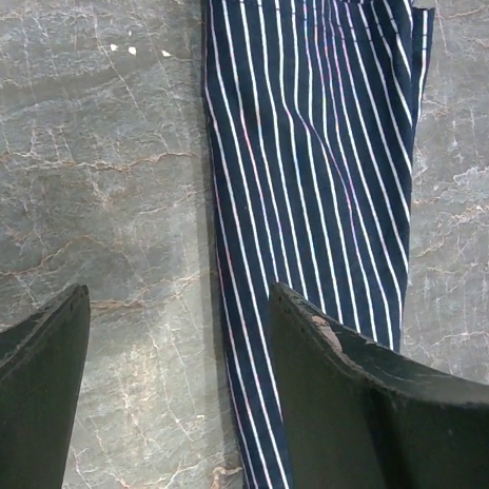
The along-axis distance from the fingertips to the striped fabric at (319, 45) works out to 98 millimeters.
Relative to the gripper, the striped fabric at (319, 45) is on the right.
